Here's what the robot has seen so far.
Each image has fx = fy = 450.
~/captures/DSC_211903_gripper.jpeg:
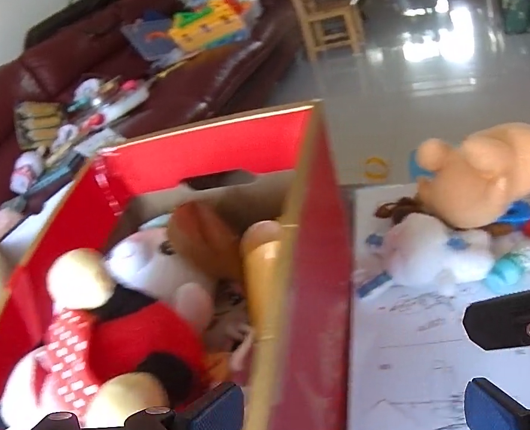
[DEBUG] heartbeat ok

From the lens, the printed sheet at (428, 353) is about 0.400 m away.
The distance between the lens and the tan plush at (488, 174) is 0.420 m.
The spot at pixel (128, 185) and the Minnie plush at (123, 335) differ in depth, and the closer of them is the Minnie plush at (123, 335).
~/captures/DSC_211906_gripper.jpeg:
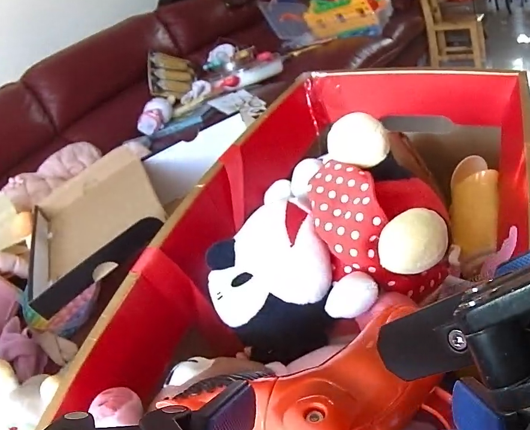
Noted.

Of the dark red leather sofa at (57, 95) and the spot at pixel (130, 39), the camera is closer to the dark red leather sofa at (57, 95).
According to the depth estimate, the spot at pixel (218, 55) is 1.847 m from the camera.
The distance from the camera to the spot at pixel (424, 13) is 2.480 m.
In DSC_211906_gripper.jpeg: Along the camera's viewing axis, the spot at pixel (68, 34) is 1.671 m out.
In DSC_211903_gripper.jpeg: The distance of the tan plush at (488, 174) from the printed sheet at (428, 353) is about 0.196 m.
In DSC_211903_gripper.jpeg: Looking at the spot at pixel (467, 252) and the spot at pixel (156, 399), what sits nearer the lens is the spot at pixel (156, 399).
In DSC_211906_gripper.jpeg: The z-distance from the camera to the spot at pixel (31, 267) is 0.692 m.
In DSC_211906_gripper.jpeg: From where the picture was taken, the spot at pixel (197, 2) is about 2.008 m away.
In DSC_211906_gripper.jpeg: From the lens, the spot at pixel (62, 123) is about 1.504 m away.
